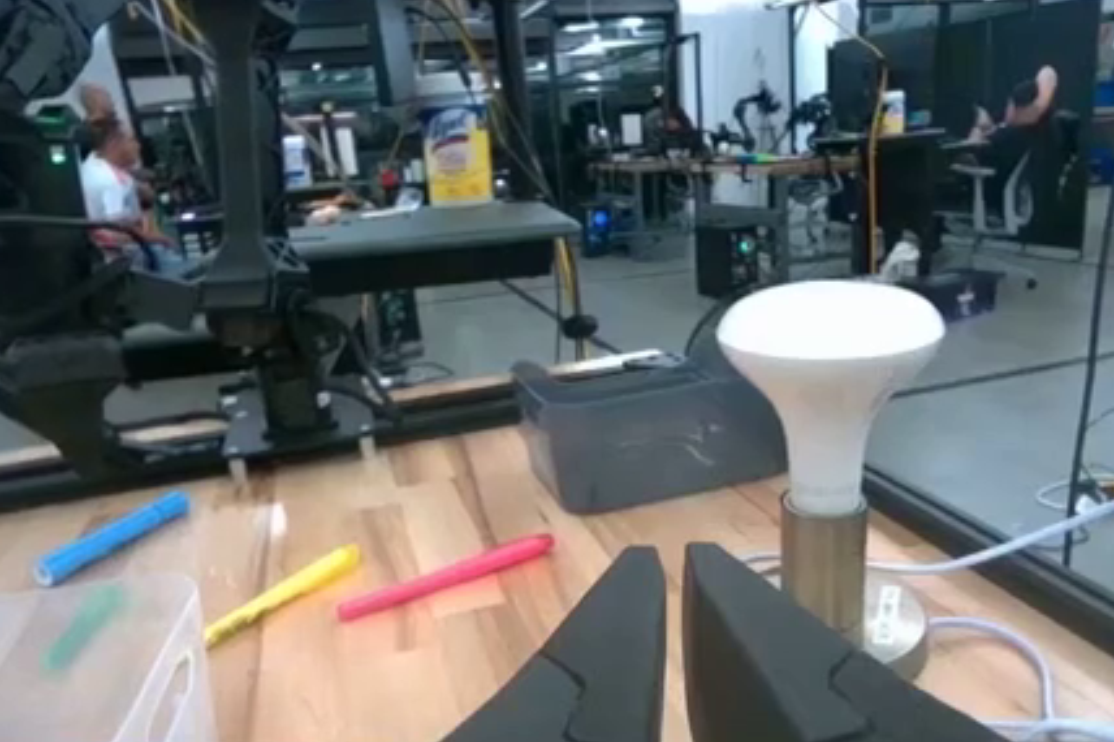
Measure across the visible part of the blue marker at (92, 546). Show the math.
True span ≈ 11.3 cm
Edges: (38, 577), (185, 494)
Span in pixels = sqrt((185 - 38)^2 + (577 - 494)^2) = 169 px
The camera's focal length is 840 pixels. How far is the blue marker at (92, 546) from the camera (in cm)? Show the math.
Depth = focal length * true span / span in pixels = 840 * 11.3 / 169 = 56.2 cm
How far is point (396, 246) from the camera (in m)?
1.01
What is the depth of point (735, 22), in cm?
491.3
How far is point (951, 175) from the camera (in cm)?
480.1
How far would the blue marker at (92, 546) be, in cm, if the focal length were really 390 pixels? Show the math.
Depth = focal length * true span / span in pixels = 390 * 11.3 / 169 = 26.1 cm
